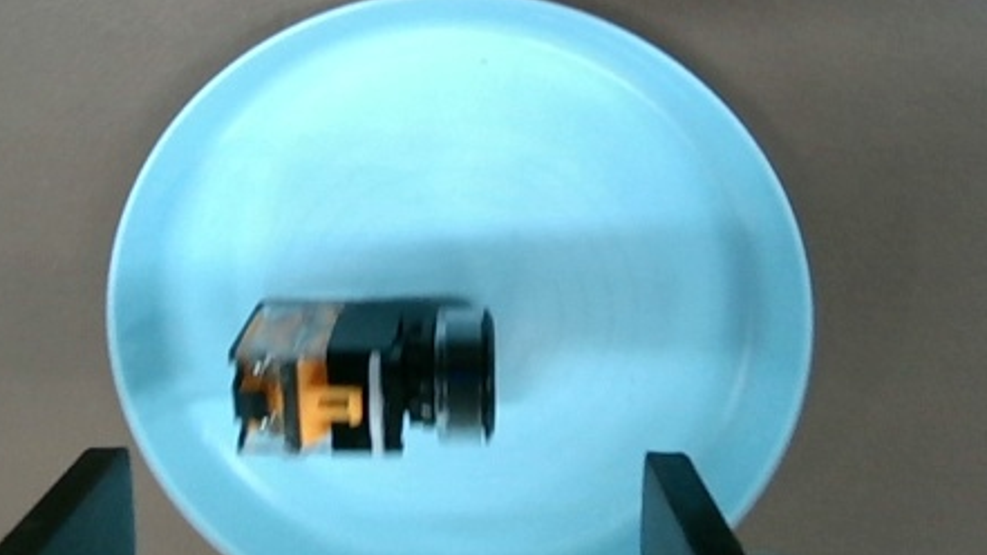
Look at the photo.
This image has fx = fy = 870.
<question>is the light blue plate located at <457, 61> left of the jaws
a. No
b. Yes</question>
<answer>a</answer>
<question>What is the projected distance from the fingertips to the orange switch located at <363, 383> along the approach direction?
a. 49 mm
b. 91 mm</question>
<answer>a</answer>
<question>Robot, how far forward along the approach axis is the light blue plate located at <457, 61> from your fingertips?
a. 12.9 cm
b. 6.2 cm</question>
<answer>b</answer>
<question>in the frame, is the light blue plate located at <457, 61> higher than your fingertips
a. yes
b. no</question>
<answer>a</answer>
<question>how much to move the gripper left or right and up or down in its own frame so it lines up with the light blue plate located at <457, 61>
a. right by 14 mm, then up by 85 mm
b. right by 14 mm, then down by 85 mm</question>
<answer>a</answer>
